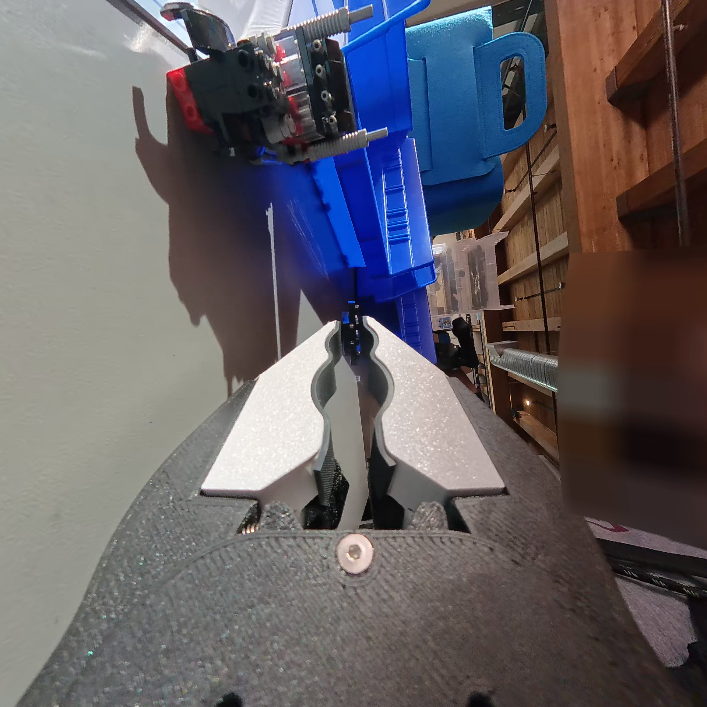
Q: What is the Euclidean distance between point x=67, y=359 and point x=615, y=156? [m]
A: approx. 4.642 meters
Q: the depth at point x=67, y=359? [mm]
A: approx. 63 millimeters
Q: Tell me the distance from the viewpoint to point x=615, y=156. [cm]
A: approx. 311.7 centimeters
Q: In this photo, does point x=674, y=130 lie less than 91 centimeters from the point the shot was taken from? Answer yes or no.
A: no
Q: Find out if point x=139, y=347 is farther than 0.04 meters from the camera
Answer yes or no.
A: yes
